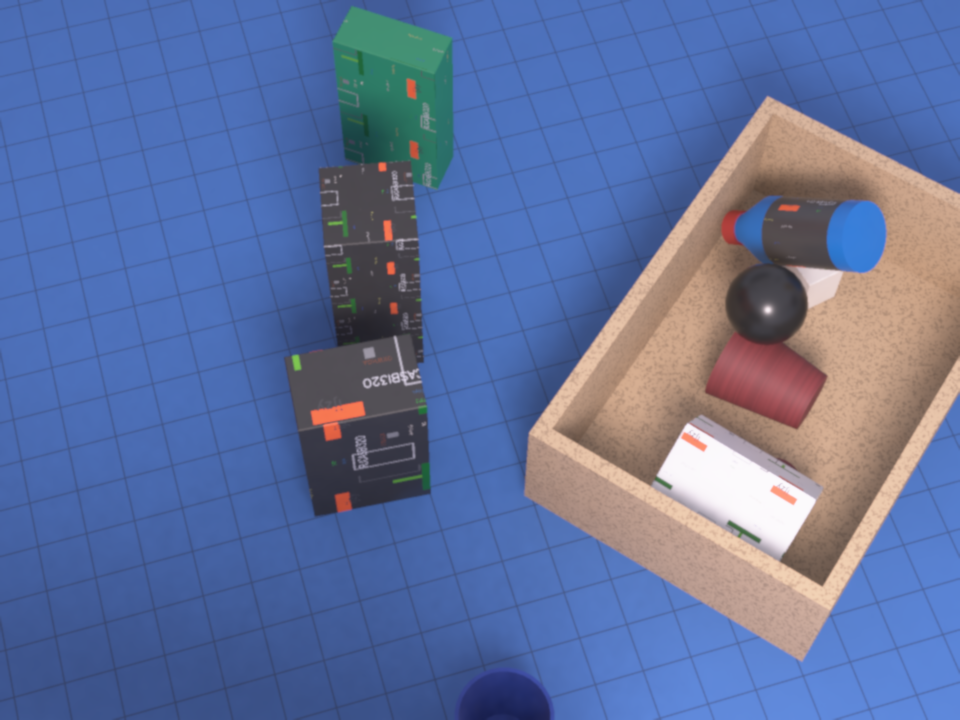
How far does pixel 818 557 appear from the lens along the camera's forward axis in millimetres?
1420

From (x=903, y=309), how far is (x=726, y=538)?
343 mm

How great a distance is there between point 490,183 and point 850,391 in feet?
1.222

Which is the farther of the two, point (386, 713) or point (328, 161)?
point (328, 161)

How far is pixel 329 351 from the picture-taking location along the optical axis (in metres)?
1.321

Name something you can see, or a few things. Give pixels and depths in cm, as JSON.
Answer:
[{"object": "cup", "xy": [766, 380], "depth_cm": 142.4}, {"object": "bottle", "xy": [810, 232], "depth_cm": 141.5}]

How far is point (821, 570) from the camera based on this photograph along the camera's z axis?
1.415 meters

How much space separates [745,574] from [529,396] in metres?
0.270

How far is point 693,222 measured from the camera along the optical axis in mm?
1431

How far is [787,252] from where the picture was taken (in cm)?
144.0

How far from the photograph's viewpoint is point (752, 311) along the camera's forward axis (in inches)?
54.54

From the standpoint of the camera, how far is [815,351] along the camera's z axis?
59.39 inches

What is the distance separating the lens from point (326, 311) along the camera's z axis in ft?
5.009

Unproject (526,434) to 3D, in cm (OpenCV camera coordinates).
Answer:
(3.9, 6.3, 147.3)

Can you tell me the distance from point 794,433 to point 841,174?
0.226m

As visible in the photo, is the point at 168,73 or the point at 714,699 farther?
the point at 168,73

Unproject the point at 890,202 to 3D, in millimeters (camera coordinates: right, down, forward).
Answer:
(349, -134, 1485)

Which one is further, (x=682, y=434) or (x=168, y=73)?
(x=168, y=73)
